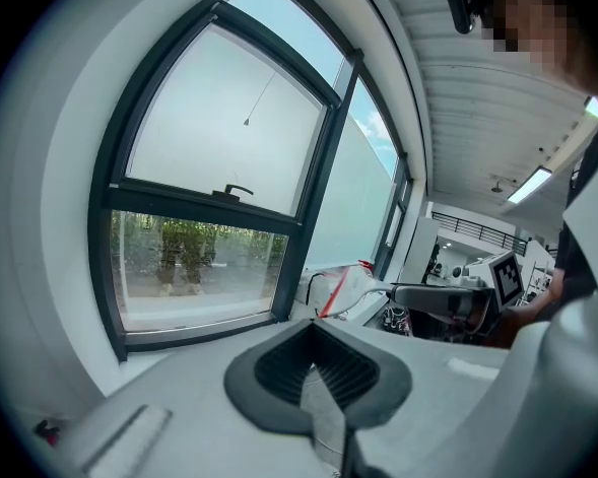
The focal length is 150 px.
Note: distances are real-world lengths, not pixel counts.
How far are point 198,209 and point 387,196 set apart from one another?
2210 millimetres

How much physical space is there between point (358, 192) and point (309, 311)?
1124mm

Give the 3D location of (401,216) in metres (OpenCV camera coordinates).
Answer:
(1.978, -0.444, 2.596)

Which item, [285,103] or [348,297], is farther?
[285,103]

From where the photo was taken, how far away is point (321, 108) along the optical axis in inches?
31.71

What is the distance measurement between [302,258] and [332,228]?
43.4 cm

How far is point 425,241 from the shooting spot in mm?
2273

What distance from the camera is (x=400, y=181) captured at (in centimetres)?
197.2

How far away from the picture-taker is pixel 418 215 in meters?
2.461

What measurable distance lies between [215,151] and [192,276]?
570mm

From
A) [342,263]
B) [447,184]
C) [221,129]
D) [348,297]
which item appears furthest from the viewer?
[447,184]

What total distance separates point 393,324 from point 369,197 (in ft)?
5.625

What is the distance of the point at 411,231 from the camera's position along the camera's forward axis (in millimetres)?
2510

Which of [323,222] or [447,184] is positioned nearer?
[323,222]

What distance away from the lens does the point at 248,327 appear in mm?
848

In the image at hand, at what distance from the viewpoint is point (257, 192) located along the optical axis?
28.44 inches

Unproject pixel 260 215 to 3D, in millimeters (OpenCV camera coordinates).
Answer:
(-179, -108, 698)

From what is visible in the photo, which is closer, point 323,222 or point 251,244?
point 251,244

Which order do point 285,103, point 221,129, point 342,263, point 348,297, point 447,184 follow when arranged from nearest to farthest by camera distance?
point 348,297 → point 221,129 → point 285,103 → point 342,263 → point 447,184

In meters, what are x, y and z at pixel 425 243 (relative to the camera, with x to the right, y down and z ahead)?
(2.293, 0.066, 2.269)

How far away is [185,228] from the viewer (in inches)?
22.67

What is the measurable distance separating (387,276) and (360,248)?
1.578 metres

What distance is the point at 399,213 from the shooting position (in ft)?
8.207
